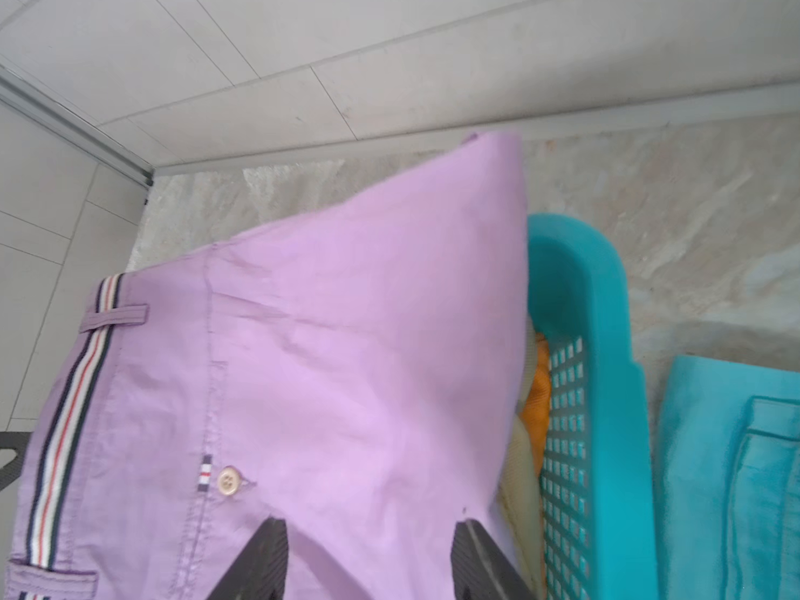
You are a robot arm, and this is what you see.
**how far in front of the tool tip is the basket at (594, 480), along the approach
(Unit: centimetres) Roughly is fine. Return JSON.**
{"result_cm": 3}

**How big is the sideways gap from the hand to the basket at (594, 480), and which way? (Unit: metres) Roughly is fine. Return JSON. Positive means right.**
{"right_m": 0.08}

